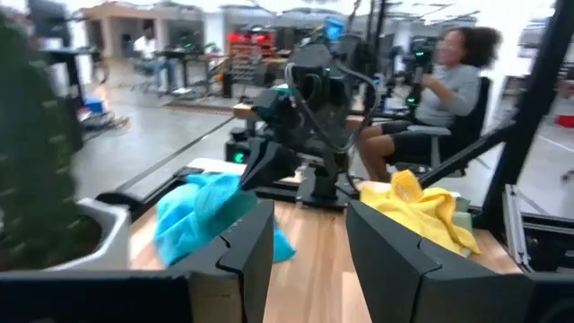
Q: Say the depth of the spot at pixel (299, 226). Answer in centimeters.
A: Approx. 60.5 centimeters
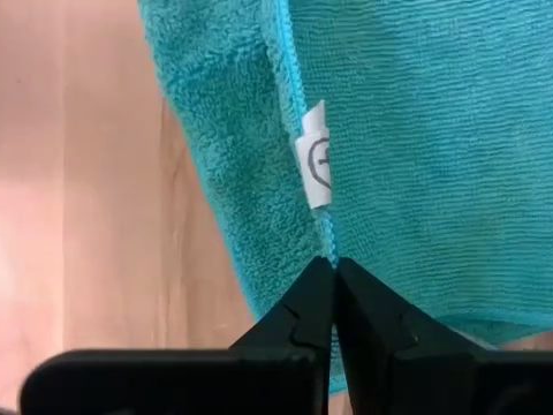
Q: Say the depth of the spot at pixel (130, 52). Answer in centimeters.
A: Approx. 16.6 centimeters
